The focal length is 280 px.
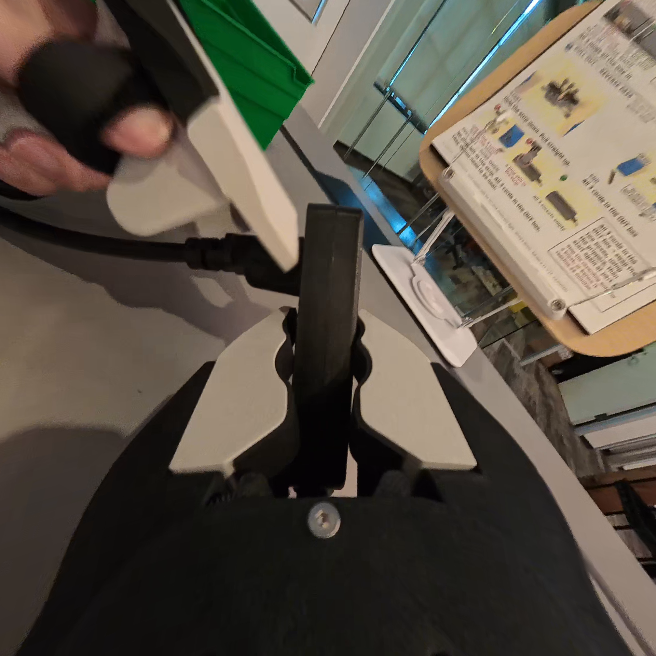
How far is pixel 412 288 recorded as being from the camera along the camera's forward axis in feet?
1.464

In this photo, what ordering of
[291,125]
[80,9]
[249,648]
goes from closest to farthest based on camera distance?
[249,648] → [80,9] → [291,125]

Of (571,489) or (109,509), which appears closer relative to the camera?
(109,509)

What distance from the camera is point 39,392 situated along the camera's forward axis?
0.385 feet

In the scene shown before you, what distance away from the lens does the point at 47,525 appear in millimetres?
100

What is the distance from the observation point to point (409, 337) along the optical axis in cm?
35.4

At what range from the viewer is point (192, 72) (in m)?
0.079

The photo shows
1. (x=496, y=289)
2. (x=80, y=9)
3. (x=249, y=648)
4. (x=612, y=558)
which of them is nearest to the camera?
(x=249, y=648)

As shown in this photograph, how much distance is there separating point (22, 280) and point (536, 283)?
0.404 metres

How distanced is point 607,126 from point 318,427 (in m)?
0.425

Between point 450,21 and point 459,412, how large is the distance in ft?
15.550

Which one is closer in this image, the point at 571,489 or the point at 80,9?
the point at 80,9

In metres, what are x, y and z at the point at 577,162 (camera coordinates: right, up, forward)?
(0.269, 0.178, 0.296)

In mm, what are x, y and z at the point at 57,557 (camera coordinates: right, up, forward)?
(-96, -81, 97)

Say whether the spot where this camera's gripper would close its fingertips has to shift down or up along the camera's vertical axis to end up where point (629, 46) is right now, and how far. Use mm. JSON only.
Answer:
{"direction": "up", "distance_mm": 280}

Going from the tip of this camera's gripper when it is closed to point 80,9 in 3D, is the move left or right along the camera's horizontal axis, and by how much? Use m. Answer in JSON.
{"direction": "left", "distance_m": 0.081}

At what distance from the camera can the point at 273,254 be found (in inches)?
4.20

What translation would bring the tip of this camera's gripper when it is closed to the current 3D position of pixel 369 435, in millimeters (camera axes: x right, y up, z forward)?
(12, -34, -75)

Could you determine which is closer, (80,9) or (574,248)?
(80,9)

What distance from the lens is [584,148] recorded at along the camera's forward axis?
0.294 m

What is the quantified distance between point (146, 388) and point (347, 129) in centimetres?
420.6

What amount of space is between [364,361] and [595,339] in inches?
12.95

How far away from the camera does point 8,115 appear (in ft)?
0.323

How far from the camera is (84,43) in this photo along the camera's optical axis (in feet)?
0.257

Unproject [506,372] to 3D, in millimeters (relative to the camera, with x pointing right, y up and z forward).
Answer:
(1883, -473, 2898)

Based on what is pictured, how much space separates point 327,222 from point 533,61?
401 mm

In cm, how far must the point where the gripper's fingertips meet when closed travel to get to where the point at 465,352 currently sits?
37.0
